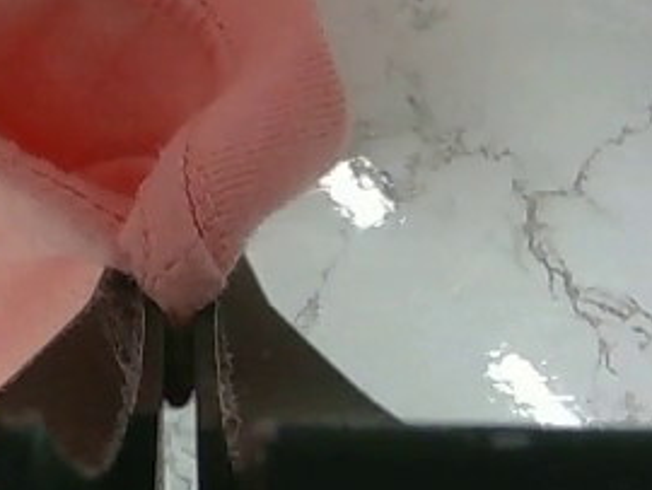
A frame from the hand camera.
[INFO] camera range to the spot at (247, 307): 4.3 inches
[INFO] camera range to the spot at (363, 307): 6.7 inches
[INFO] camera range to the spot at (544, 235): 6.1 inches
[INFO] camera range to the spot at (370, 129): 5.8 inches
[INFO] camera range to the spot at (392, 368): 7.0 inches
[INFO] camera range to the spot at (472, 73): 5.5 inches
